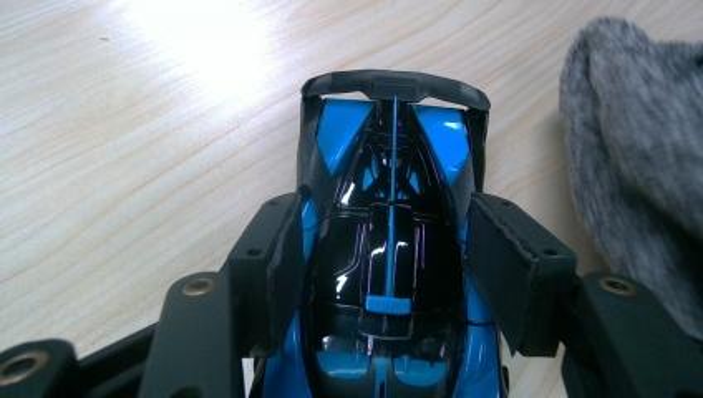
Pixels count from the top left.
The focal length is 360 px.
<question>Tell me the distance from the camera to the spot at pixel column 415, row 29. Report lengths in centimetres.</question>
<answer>About 20.6 centimetres.</answer>
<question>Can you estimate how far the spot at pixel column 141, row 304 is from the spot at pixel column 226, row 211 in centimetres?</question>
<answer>About 4.3 centimetres.</answer>
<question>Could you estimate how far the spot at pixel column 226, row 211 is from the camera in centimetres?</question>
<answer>About 14.2 centimetres.</answer>
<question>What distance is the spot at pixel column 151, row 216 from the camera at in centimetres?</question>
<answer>About 14.0 centimetres.</answer>
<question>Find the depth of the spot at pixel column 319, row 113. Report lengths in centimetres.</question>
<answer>About 11.9 centimetres.</answer>
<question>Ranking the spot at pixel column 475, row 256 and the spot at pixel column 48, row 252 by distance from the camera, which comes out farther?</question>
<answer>The spot at pixel column 48, row 252.</answer>
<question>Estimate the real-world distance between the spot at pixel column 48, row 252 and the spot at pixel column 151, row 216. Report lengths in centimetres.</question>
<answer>About 3.7 centimetres.</answer>
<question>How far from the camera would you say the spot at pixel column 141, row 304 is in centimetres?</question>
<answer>About 12.3 centimetres.</answer>
